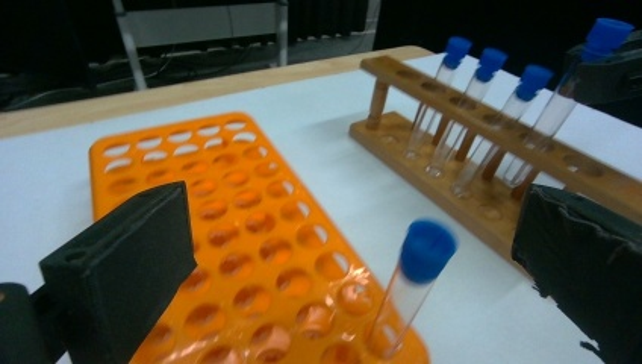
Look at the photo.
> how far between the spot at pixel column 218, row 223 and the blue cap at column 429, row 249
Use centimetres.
I get 13.0 cm.
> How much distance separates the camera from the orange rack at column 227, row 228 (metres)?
Estimated at 0.193 m.
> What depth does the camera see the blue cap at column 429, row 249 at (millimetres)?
The depth is 103 mm.
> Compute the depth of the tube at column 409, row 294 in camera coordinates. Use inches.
Roughly 4.6 in.
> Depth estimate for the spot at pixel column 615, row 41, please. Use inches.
The spot at pixel column 615, row 41 sits about 6.9 in away.
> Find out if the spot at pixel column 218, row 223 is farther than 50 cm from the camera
no
